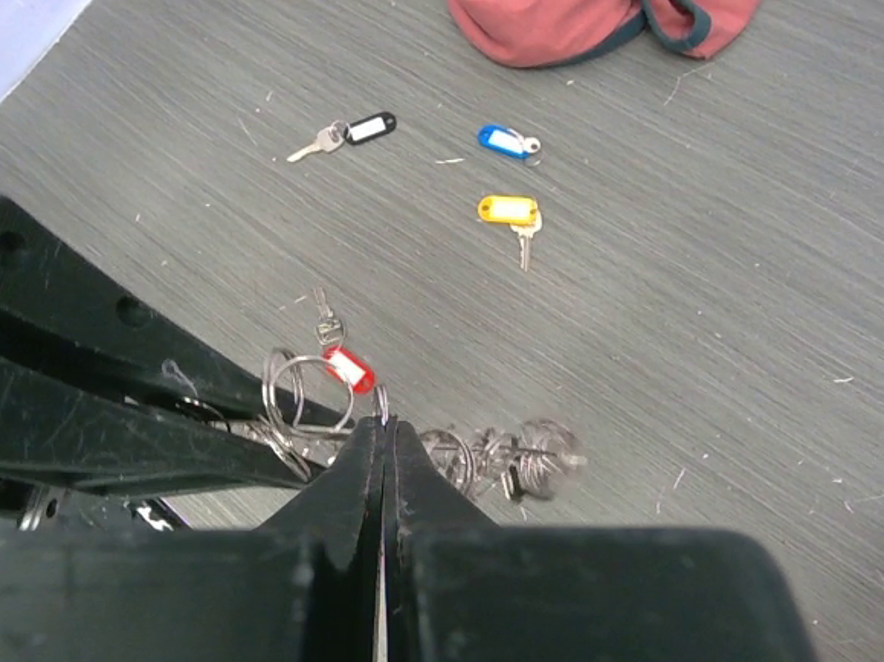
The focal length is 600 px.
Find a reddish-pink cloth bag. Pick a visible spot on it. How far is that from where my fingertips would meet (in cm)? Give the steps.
Where the fingertips would meet: at (384, 432), depth ≈ 14.9 cm
Reddish-pink cloth bag: at (525, 26), depth ≈ 48.8 cm
Forward = object depth − fingertip depth = 48.8 − 14.9 = 33.9 cm
Right of the fingertips ≈ 11.1 cm
Down from the fingertips ≈ -29.2 cm
Distance = √(forward² + right² + down²) = √(33.9² + 11.1² + (-29.2)²) = 46.1 cm
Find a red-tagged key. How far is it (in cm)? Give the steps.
Location: (345, 368)
Opposite edges: (325, 350), (372, 388)
Apparent size = √((372 − 325)² + (388 − 350)²) = 60 px
True size ≈ 5.0 cm
Depth = focal length × true size / apparent size = 600 × 5.0 / 60 = 50.0 cm
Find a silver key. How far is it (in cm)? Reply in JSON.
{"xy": [329, 141], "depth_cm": 53.7}
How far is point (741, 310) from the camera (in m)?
0.448
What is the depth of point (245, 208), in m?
0.537
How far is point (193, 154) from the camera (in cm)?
55.9
